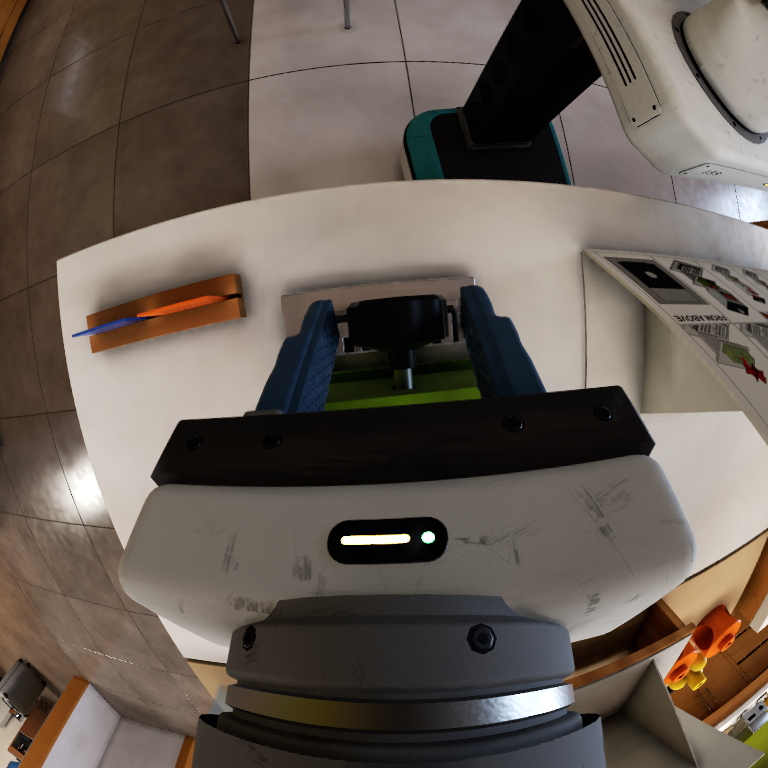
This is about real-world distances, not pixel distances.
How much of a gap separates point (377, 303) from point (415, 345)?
23 millimetres

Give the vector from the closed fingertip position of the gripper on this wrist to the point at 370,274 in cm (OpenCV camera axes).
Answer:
(-1.8, -6.5, 15.4)

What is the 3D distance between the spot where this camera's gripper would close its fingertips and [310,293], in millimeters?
161

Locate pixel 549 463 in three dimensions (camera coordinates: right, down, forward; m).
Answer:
(0.031, 0.015, 0.062)

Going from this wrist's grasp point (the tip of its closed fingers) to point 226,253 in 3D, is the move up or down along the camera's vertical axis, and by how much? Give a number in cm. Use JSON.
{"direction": "up", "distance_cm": 8.8}

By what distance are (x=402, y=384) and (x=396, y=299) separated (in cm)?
4.0

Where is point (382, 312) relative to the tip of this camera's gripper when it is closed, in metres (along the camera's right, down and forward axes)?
(-0.007, 0.005, -0.023)

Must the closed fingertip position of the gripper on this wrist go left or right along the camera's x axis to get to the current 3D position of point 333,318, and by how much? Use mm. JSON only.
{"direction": "left", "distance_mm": 28}

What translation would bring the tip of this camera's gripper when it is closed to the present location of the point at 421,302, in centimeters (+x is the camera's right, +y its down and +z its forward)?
(0.8, 0.1, -2.3)

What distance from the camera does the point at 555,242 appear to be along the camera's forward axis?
0.314 m

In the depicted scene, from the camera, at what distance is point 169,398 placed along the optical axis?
328mm

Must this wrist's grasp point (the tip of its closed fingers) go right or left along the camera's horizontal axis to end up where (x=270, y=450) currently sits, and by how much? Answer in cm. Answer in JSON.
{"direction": "left", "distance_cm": 3.0}

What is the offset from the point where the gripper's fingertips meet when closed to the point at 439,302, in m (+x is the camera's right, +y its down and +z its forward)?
(0.016, 0.000, -0.019)

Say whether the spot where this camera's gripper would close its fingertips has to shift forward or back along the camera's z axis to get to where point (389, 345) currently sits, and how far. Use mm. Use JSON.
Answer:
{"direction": "back", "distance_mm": 20}

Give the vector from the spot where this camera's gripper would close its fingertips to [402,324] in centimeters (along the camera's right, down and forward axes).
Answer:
(0.1, 1.0, -2.5)

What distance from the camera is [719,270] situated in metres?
0.295

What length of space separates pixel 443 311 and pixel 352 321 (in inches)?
1.50

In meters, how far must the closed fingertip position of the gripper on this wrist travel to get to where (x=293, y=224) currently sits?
0.199

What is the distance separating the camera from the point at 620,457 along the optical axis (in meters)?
0.061

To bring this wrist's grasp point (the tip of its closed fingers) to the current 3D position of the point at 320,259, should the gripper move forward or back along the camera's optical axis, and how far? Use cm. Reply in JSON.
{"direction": "forward", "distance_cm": 14.9}
